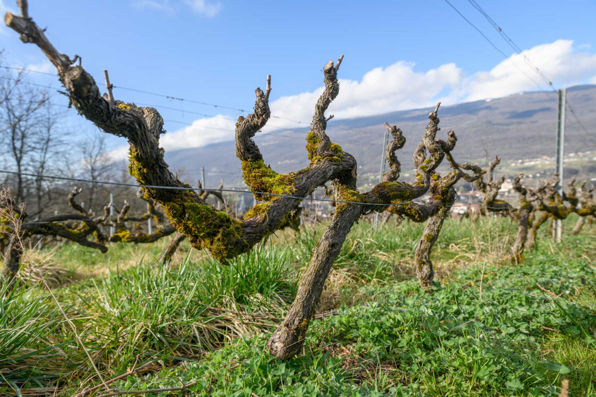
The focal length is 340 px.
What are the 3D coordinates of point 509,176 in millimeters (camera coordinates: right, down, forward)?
(31813, -3310, 51031)

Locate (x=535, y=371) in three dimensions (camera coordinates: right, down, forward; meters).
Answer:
(1.73, 1.27, 2.48)

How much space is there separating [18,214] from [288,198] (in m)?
2.03

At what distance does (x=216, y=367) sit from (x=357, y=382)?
112 cm

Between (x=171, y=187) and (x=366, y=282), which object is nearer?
(x=171, y=187)

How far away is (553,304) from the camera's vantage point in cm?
374

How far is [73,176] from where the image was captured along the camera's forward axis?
19.8 m

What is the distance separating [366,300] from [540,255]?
468 centimetres

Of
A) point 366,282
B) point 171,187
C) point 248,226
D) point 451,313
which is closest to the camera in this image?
point 171,187

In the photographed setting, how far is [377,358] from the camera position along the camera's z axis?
9.36 feet

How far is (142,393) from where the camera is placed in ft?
7.66

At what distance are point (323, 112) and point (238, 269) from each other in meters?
2.15

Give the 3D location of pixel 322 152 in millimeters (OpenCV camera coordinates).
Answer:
(213, -403, 2957)

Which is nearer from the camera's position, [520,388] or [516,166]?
[520,388]

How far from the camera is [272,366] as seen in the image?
101 inches

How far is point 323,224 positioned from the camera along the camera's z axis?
778 cm

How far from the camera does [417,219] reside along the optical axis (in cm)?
408

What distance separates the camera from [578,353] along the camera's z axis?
2.94 m

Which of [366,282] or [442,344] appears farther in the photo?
[366,282]

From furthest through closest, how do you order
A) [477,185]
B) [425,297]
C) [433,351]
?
[477,185]
[425,297]
[433,351]

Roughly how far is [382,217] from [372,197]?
7.21 m

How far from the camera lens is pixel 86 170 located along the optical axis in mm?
19859

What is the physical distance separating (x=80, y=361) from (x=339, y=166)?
10.1 ft
